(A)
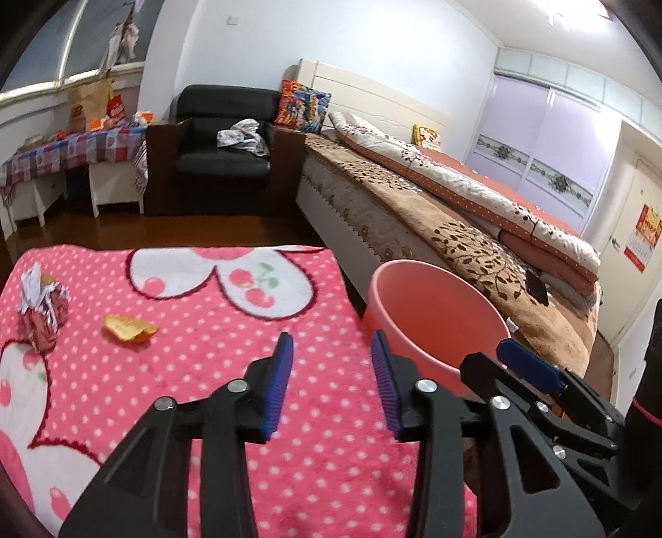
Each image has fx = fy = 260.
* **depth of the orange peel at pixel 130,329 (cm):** 18.5
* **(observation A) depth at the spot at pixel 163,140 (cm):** 96.8
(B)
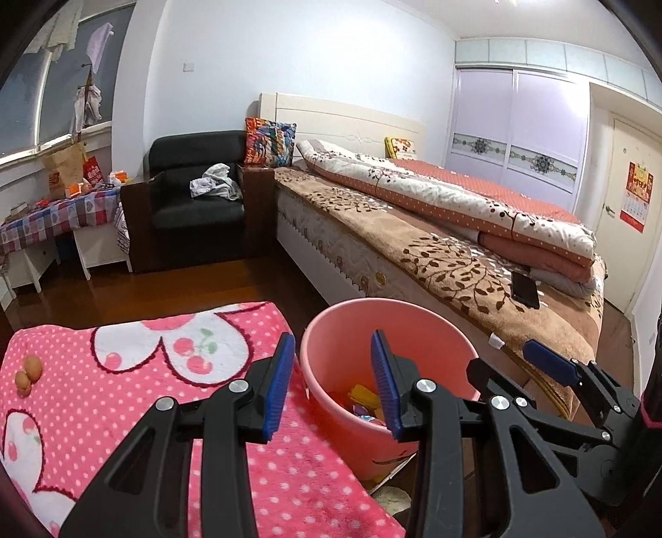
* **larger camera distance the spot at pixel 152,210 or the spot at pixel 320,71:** spot at pixel 320,71
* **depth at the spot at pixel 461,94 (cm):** 231.7
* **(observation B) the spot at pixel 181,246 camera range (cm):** 126.6
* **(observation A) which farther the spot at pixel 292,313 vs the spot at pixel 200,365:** spot at pixel 292,313
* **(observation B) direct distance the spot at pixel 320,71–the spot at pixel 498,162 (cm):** 208.5
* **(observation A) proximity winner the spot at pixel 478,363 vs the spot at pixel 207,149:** spot at pixel 478,363
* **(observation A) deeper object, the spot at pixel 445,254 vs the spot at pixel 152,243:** spot at pixel 152,243
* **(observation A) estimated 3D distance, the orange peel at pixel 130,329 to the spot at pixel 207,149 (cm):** 140.9
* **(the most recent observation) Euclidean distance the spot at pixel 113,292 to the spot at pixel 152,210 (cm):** 52.1
